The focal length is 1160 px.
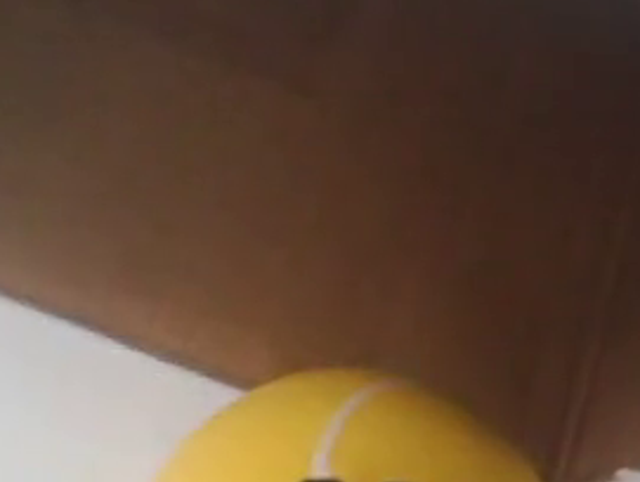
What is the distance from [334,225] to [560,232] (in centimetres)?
4.0

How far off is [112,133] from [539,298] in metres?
0.077

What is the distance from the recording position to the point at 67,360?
18.4cm

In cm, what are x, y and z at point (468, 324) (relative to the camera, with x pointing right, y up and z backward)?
(2.5, -1.4, -19.2)

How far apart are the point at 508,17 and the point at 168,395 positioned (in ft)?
0.305

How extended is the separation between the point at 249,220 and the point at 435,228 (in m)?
0.032

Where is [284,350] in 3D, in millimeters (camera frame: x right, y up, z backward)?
(-6, -18, -186)

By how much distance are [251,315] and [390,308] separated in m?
0.023

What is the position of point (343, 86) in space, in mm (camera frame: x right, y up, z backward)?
(4, 27, -204)

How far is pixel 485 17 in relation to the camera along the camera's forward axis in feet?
0.701

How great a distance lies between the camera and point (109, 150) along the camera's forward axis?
0.193 meters

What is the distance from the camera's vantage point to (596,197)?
20.4 cm

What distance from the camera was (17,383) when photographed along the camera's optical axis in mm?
181

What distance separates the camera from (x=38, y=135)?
0.192 m

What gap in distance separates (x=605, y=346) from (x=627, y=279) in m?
0.013

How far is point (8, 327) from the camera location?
0.184 metres

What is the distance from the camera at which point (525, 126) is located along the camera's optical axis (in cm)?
20.7

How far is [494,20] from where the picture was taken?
0.214 metres
